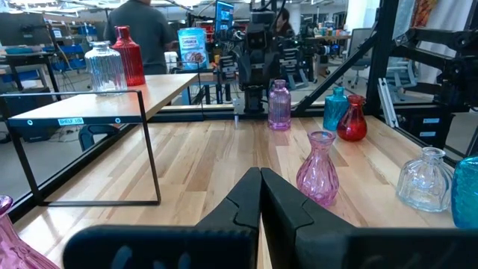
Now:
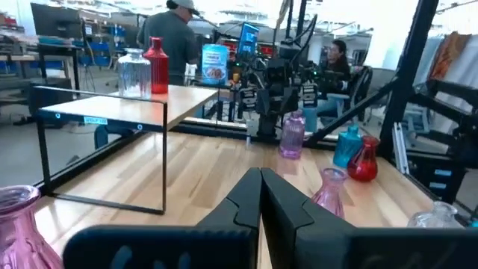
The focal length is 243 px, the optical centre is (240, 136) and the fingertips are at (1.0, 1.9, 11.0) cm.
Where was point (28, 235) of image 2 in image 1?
[12, 245]
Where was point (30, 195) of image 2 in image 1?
[2, 204]
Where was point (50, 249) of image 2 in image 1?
[38, 255]
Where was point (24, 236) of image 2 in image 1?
[8, 246]
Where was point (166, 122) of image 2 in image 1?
[144, 111]
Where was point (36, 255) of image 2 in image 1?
[24, 264]
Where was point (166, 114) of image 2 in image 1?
[142, 103]
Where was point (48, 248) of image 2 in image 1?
[36, 254]
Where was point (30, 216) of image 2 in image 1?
[8, 225]
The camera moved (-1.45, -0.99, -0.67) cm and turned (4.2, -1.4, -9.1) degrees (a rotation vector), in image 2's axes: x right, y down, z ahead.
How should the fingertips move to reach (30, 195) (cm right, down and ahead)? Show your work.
Match in image 1: (2, 204)
Lens distortion: small
With the camera's turn undone = (2, 204) rotated by (-4.2, 1.4, 9.1) degrees = (0, 183)
Parallax in x = 0 - 30 = -30 px
Pixels from centre = 0 - 240 = -240 px
Depth = (focal length × move right - pixels from centre × move ahead) / parallax = (243 × (-1.45) - (-240) × (-0.67)) / (-30) = (-352.35 - 160.8) / (-30) = -513.15 / (-30) = 17.1 cm
Right of the camera ≈ -15.0 cm
Down from the camera ≈ 4.2 cm
From the fingertips = (right, down, depth) - fingertips = (-15.0, 4.2, 17.1) - (1.0, 1.9, 11.0) = (-16.0, 2.3, 6.1) cm
Between the fingers? no
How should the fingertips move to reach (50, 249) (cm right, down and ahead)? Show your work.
Match in image 1: (38, 255)
Lens distortion: small
With the camera's turn undone = (38, 255) rotated by (-4.2, 1.4, 9.1) degrees = (23, 241)
Parallax in x = 23 - 50 = -27 px
Pixels from centre = 23 - 240 = -217 px
Depth = (focal length × move right - pixels from centre × move ahead) / parallax = (243 × (-1.45) - (-217) × (-0.67)) / (-27) = (-352.35 - 145.39) / (-27) = -497.74 / (-27) = 18.4 cm
Right of the camera ≈ -14.6 cm
Down from the camera ≈ 8.7 cm
From the fingertips = (right, down, depth) - fingertips = (-14.6, 8.7, 18.4) - (1.0, 1.9, 11.0) = (-15.6, 6.8, 7.4) cm
Between the fingers? no
